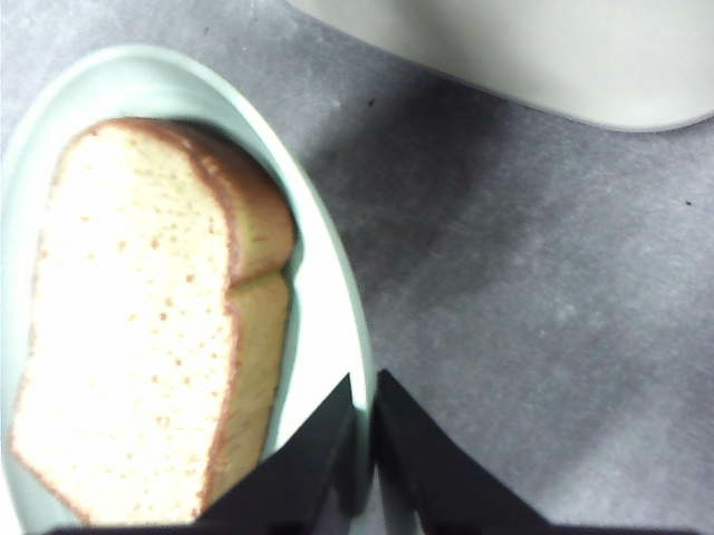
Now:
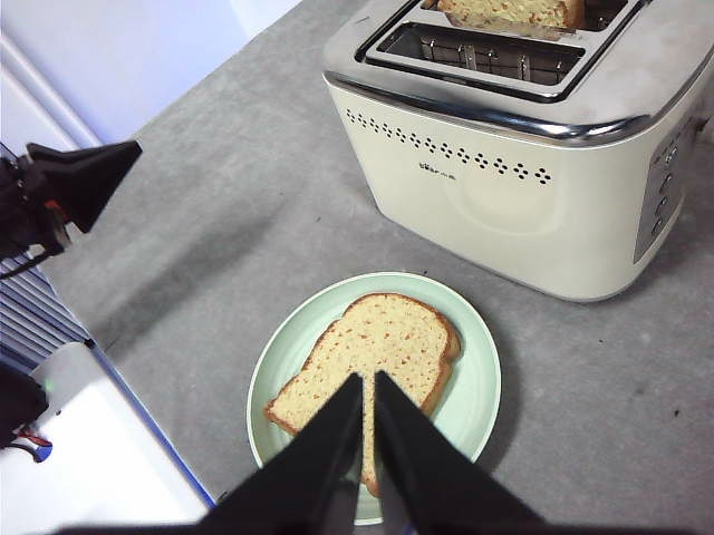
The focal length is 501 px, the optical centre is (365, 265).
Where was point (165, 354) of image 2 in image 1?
hidden
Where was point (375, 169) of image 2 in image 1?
out of view
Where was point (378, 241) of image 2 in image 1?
[296, 55]
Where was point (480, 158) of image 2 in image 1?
out of view
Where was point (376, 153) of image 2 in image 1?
out of view
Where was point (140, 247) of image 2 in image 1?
out of view
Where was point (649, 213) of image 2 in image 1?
out of view
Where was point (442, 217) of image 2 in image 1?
out of view
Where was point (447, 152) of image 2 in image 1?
out of view
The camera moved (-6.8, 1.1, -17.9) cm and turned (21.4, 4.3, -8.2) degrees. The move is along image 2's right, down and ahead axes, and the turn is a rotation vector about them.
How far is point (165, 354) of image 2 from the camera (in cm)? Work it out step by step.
Same point in image 1: hidden, so can't triangulate
Depth by eye ~ 49.6 cm
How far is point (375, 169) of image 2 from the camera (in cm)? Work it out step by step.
Same point in image 1: out of view, so can't triangulate
Depth by eye ~ 42.7 cm
